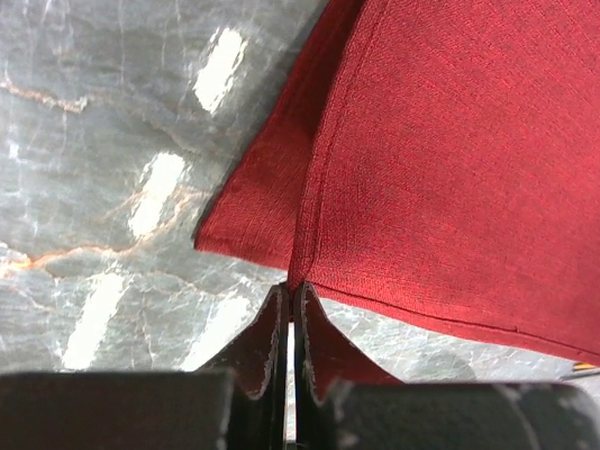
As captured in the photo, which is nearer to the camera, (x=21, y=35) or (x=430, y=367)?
(x=21, y=35)

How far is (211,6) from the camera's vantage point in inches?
5.45

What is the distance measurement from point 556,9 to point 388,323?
0.190 m

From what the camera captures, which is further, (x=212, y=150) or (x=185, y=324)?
(x=185, y=324)

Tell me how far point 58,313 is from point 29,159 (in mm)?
72

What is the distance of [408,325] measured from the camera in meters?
0.298

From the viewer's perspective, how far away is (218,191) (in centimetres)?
17.8

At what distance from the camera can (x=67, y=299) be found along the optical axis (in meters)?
0.180

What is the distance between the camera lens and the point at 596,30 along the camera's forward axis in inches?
7.85

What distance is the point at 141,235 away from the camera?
177 mm

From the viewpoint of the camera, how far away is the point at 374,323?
27.9 cm

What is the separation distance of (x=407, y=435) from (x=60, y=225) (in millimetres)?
162

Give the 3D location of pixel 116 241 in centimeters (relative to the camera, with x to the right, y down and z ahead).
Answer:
(-7.3, 0.7, 17.4)

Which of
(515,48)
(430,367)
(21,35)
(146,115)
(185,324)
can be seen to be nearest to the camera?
(21,35)

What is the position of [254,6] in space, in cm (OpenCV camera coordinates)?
(-1.5, -7.0, 14.3)

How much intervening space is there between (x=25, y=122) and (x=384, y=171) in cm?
13.7

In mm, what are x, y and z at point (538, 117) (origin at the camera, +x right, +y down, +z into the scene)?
(116, -52, 215)

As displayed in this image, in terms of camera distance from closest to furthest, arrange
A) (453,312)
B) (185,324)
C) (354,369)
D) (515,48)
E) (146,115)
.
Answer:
(354,369), (146,115), (515,48), (185,324), (453,312)

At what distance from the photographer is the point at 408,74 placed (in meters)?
0.175

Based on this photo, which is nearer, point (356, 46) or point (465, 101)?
point (356, 46)

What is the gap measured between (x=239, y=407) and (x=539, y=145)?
0.233 meters

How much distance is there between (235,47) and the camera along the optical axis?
0.487 feet

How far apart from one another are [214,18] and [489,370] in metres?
0.387
